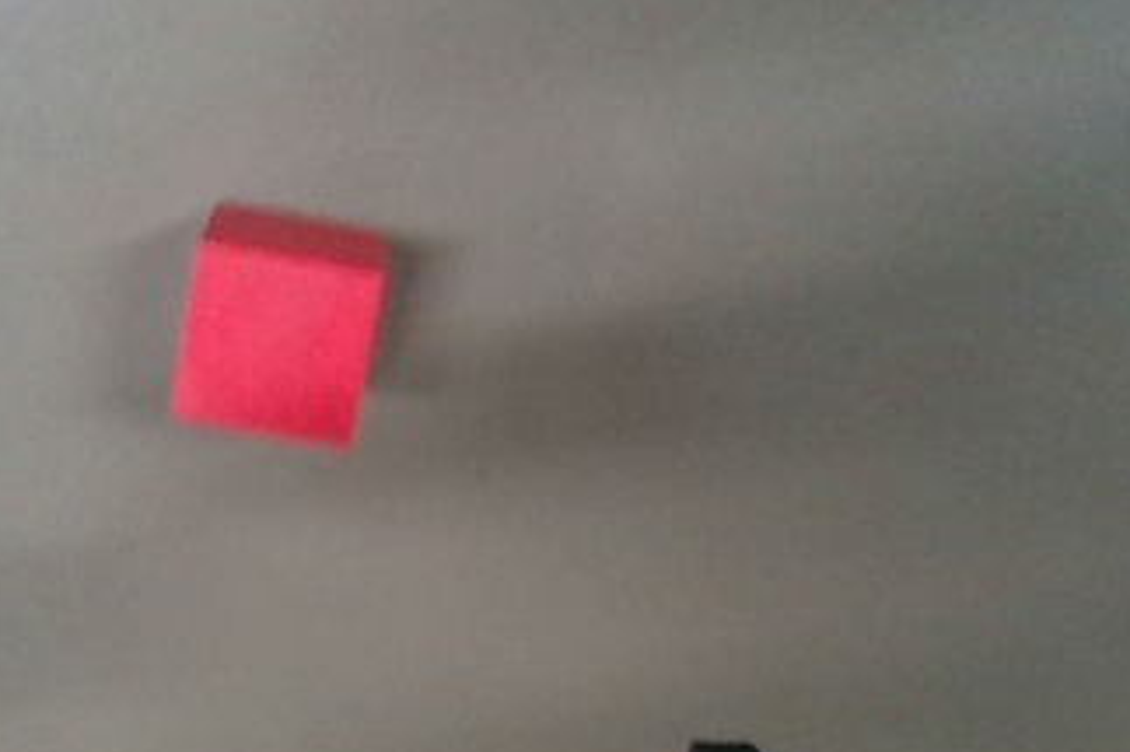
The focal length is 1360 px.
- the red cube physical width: 36mm.
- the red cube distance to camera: 261mm.
